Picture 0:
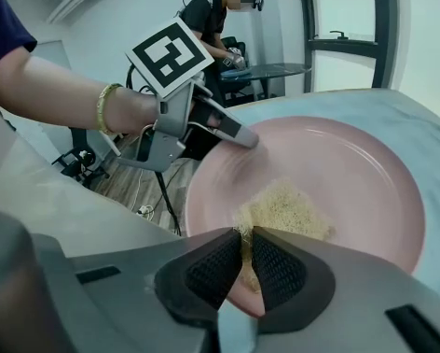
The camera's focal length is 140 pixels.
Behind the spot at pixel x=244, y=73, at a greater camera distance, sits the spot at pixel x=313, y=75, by 0.241 m.
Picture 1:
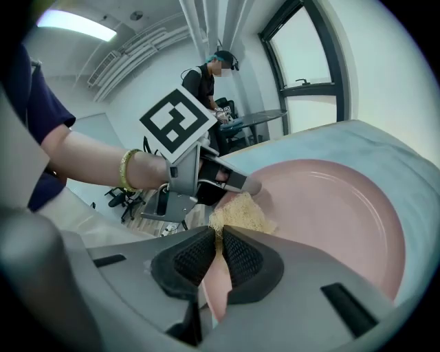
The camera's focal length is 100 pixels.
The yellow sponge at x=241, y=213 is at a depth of 0.126 m.
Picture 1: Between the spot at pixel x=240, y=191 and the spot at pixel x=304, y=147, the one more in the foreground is the spot at pixel x=240, y=191.
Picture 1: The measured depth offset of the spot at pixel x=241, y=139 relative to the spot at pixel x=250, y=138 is 0.480 m.
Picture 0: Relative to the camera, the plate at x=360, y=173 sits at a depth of 0.122 m.
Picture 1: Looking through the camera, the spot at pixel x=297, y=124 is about 1.111 m away.
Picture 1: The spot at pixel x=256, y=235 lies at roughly 0.074 m from the camera.
